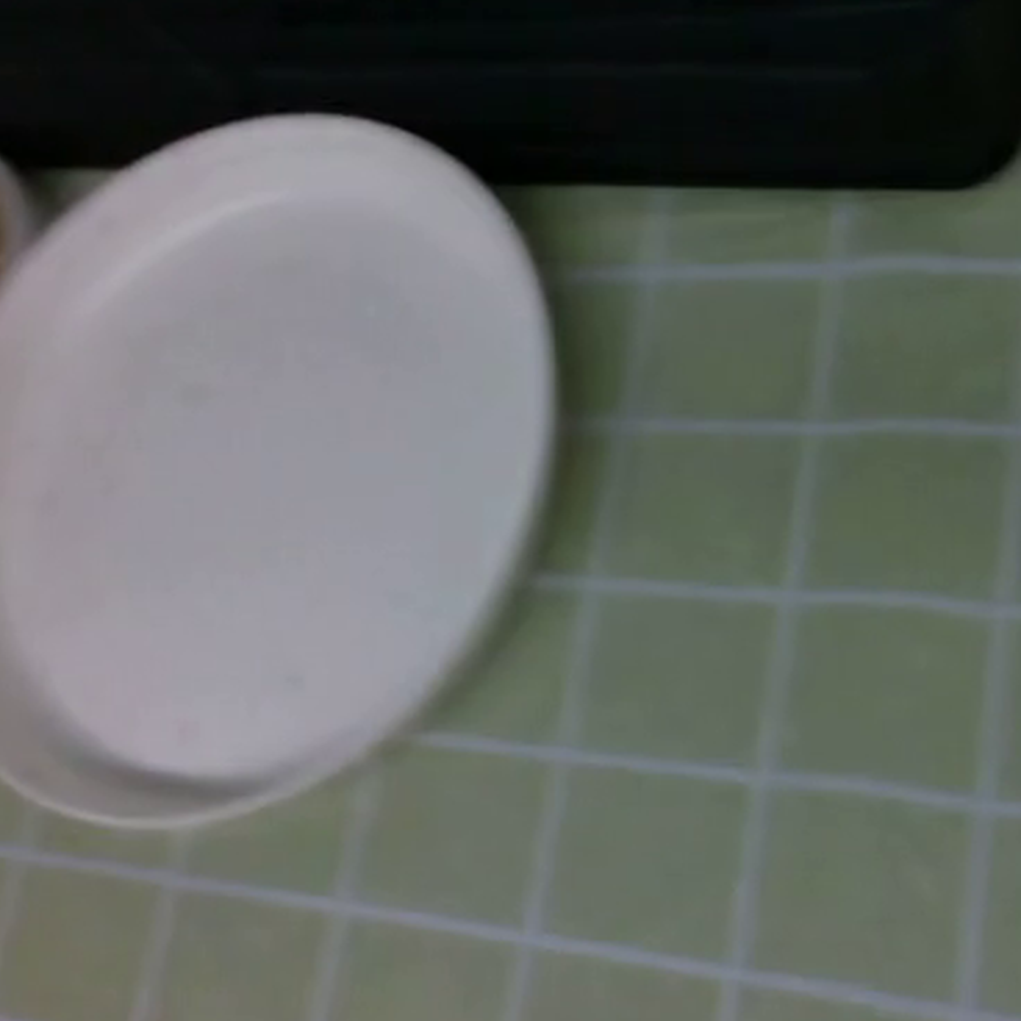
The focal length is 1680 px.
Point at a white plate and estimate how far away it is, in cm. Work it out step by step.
Pixel: (239, 450)
Edge pixels: (71, 810), (396, 135)
Size in pixels = √((396 - 71)² + (810 - 135)²) = 749 px
Physical size ≈ 18.3 cm
Distance = focal length · physical size / size in pixels = 1680 · 18.3 / 749 = 41.0 cm
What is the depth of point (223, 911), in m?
0.39
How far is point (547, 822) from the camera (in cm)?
36.3
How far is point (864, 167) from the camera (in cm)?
38.2
